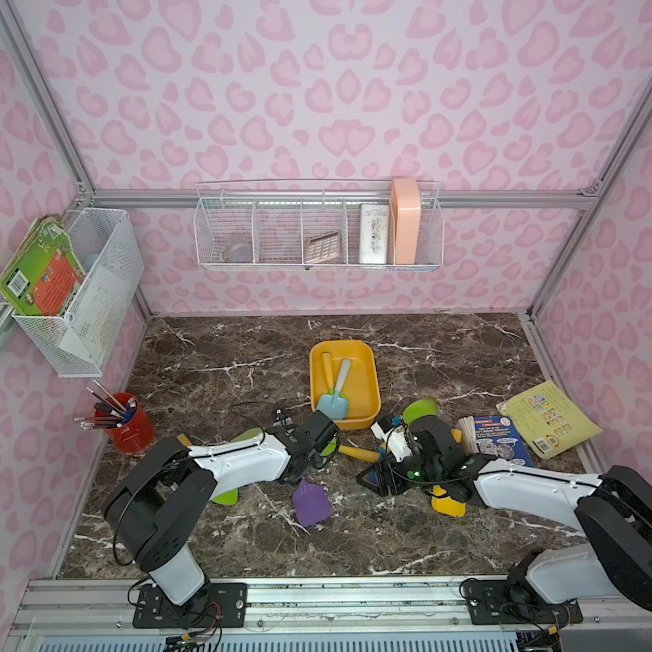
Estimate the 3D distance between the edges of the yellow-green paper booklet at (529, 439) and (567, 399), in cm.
16.1
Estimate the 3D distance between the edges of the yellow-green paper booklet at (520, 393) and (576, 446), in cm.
16.8
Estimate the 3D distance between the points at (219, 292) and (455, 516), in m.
0.862
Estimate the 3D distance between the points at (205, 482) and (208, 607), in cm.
42.6
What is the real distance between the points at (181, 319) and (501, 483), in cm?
98.1
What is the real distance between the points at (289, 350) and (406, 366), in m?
0.328
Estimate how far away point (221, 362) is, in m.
1.128
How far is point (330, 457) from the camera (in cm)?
93.6
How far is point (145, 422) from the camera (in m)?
0.991
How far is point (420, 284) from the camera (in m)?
1.204
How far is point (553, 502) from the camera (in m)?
0.514
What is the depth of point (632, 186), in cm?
89.2
